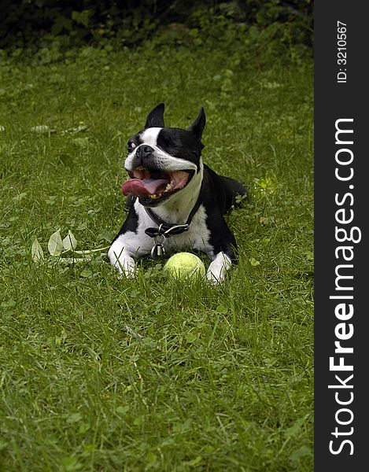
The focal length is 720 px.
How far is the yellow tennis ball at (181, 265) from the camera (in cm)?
377.1
